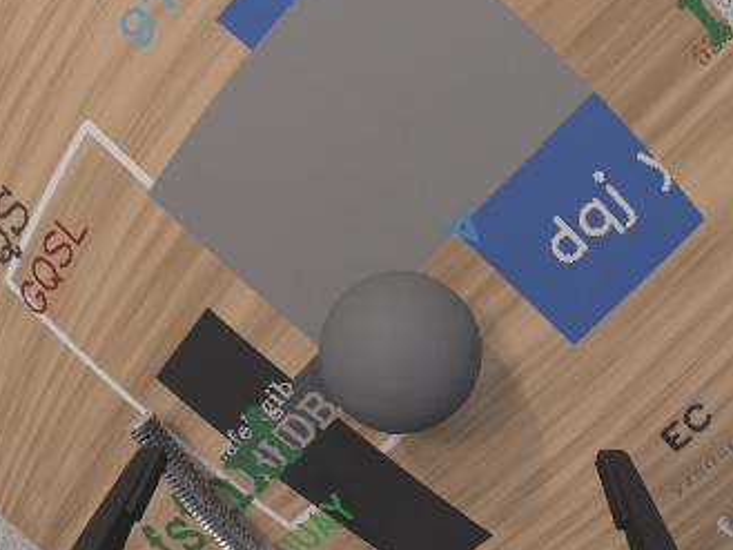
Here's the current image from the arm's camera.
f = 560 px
**Determine whether the ball located at (399, 352) is positioned farther from the camera than the bolt located at (208, 508).**
No.

**distance from camera to the spot at (88, 7)? (in metres) Round it.**
0.14 m, roughly.

**Could you tell me how far apart the ball located at (399, 352) and the bolt located at (208, 508) really are? (in metres) Round it.**
Just about 0.10 m.

**Which one is closer to the lens, the spot at (3, 535) or the spot at (573, 81), in this image?**
That's the spot at (573, 81).

**From where the camera sits, does the spot at (63, 415) lie nearer than the spot at (558, 384)?**
No.

